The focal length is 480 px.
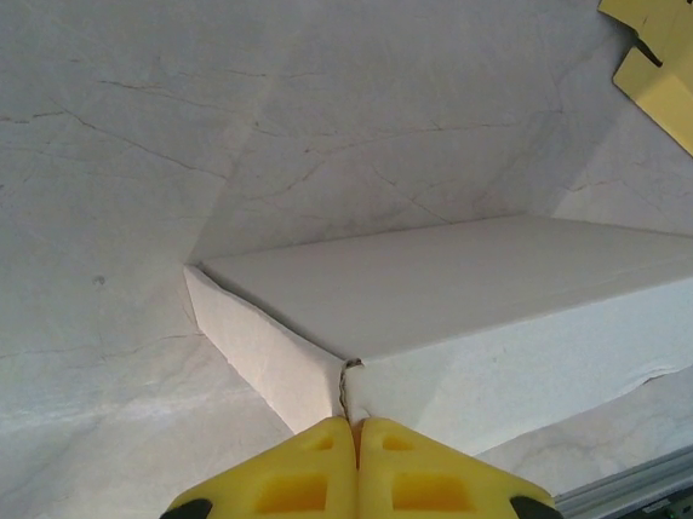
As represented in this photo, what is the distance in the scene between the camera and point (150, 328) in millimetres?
192

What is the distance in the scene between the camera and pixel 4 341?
0.551 ft

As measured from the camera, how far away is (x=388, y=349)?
0.093 meters

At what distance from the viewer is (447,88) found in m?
0.244

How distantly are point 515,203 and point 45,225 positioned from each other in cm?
23.8

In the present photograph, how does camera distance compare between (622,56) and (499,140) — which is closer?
(499,140)

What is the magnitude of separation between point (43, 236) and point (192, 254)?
5.2 centimetres

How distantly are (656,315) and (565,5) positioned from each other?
21.8 cm

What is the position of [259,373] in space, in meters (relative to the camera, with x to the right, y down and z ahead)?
(-0.023, 0.031, 0.128)

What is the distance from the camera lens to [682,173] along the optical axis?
0.373 m

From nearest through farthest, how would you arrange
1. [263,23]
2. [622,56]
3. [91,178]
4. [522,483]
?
[522,483] → [91,178] → [263,23] → [622,56]

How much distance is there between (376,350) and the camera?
0.306 ft

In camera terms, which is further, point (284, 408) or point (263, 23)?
point (263, 23)

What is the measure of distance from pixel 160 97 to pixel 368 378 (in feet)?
0.471

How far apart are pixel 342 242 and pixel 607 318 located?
117mm

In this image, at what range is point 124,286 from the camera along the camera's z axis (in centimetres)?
18.4

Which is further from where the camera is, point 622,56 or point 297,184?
point 622,56

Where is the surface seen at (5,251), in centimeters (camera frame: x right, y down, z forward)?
(-11.7, -0.3, 16.4)

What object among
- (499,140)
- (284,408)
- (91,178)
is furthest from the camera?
(499,140)

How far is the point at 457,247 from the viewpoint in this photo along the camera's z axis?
7.44 inches

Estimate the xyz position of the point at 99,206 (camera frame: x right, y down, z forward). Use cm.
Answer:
(-9.1, -2.0, 17.6)

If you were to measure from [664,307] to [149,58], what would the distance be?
19.2 cm

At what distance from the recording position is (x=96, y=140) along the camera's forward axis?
0.171m
